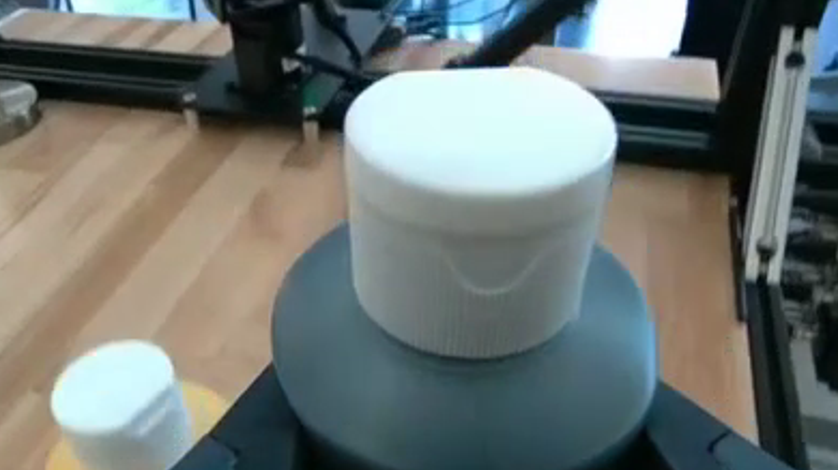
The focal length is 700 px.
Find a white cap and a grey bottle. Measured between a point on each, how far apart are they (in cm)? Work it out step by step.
White cap: pixel (480, 209), depth ≈ 6.3 cm
Grey bottle: pixel (463, 380), depth ≈ 7.5 cm
Difference across the image ≈ 1.7 cm
Depth difference = 7.5 − 6.3 = 1.2 cm
Total distance = √(difference across the image² + depth difference²) = √(1.7² + 1.2²) = 2.1 cm
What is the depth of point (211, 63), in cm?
64.0
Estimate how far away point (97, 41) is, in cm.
74.0
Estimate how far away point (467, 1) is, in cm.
256.7
